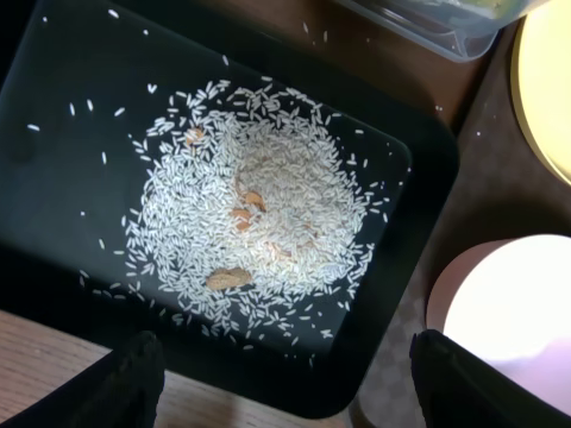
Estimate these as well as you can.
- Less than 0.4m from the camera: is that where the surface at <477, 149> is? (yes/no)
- Yes.
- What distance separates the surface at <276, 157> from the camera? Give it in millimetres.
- 239mm.
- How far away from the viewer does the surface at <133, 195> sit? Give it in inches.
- It's roughly 9in from the lens.
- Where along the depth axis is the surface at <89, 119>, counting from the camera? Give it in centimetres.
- It's about 23cm away.
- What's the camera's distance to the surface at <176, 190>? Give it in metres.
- Depth: 0.24m.
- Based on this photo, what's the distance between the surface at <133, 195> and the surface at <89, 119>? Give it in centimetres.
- approx 5cm
